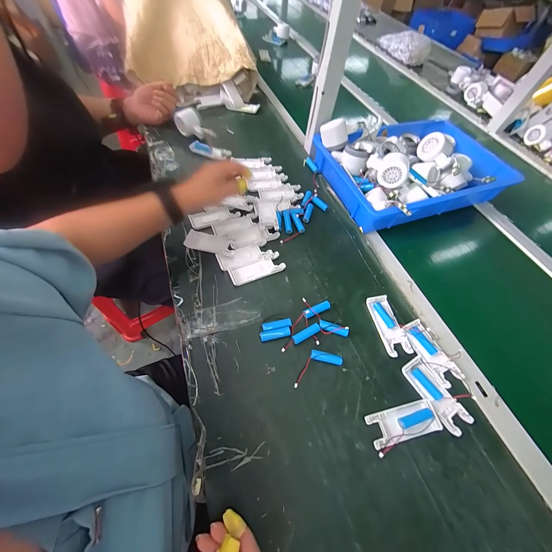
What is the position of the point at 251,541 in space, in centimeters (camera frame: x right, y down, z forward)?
(-2.5, 27.7, 24.7)

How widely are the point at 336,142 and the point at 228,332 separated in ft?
1.57

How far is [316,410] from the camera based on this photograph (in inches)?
13.49

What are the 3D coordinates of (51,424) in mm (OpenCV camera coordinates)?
(-180, 119, 190)

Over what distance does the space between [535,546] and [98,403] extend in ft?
1.70

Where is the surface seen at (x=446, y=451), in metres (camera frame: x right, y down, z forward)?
(0.240, 0.246, 0.333)

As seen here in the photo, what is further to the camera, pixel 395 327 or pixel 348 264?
pixel 348 264

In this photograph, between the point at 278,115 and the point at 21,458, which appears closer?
the point at 21,458

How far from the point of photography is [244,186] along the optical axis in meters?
0.44

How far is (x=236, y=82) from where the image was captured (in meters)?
0.75

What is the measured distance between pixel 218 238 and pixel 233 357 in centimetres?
23.1

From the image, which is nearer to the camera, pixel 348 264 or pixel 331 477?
pixel 331 477

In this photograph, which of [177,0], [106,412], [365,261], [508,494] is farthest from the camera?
[177,0]

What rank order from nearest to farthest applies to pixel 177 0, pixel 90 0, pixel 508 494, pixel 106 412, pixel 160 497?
1. pixel 106 412
2. pixel 160 497
3. pixel 508 494
4. pixel 177 0
5. pixel 90 0

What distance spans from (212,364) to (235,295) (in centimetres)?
12.2

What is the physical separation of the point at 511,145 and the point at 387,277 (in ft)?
2.52

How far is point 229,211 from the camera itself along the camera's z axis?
52.3 centimetres

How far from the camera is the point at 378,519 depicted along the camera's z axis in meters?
0.29

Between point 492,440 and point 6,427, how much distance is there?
0.54 meters

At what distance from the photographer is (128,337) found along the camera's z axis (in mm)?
1049

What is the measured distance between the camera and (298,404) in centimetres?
34.3

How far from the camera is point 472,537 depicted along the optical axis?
0.28 metres

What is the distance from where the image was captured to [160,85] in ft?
2.08
